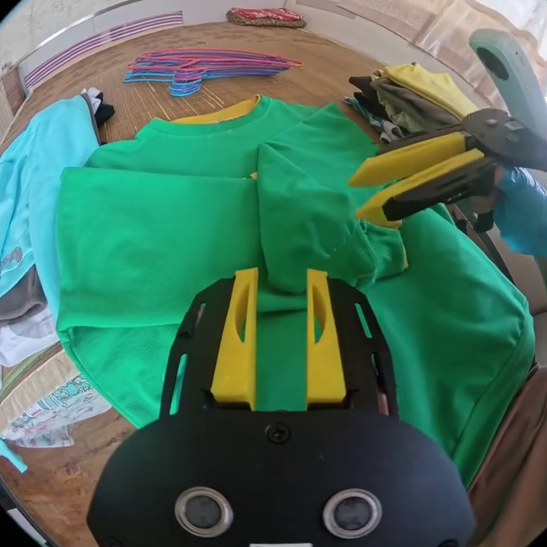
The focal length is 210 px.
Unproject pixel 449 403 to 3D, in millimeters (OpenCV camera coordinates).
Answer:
(197, 150, 156)

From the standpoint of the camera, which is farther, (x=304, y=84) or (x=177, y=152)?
(x=304, y=84)

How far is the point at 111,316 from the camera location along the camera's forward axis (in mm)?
141

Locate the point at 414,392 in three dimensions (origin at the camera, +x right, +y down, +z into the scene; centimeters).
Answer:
(15.2, 13.2, 17.3)

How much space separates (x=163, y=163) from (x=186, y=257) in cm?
16.4

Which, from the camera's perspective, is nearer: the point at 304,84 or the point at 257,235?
the point at 257,235

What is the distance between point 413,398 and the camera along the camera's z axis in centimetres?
16.9

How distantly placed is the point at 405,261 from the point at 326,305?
22.3cm

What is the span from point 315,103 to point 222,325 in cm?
53.7

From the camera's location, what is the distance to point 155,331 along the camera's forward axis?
6.23 inches

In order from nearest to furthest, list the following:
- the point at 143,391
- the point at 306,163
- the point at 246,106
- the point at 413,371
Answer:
the point at 143,391 → the point at 413,371 → the point at 306,163 → the point at 246,106

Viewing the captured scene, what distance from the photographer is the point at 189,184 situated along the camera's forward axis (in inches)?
8.59

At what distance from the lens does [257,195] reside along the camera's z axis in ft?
0.750

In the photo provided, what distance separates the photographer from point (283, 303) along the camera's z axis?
205 millimetres

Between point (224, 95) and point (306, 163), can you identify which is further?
point (224, 95)

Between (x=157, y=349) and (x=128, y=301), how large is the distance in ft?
0.155

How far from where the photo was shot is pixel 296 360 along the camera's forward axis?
0.191m

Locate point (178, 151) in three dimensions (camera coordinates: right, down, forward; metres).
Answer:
(-0.140, -0.174, 0.253)

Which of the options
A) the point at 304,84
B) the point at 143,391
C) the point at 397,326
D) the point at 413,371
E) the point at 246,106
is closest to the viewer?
the point at 143,391

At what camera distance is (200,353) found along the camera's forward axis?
0.075 metres

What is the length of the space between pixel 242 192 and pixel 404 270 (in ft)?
0.778

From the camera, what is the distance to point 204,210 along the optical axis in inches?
8.03

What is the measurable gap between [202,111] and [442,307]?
20.23 inches
